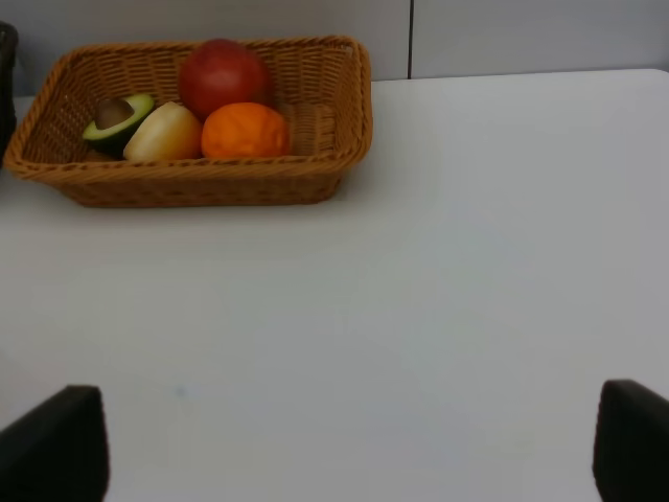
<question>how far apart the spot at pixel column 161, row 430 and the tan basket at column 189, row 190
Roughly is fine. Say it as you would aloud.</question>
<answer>One hundred ninety-five millimetres</answer>
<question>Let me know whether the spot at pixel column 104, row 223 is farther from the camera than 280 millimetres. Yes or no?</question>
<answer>Yes</answer>
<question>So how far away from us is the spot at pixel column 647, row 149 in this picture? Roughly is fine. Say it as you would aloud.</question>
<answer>Five hundred sixty-one millimetres</answer>
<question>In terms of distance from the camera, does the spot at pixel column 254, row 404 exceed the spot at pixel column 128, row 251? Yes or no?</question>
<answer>No</answer>
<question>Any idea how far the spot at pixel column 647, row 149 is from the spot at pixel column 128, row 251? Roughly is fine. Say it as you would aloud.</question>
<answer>Four hundred fifty-four millimetres</answer>
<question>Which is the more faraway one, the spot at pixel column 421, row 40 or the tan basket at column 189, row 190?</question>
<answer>The spot at pixel column 421, row 40</answer>
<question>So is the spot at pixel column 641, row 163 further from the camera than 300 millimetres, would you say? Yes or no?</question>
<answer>Yes</answer>
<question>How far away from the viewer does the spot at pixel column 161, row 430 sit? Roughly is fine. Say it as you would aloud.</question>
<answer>Three hundred ninety-seven millimetres</answer>
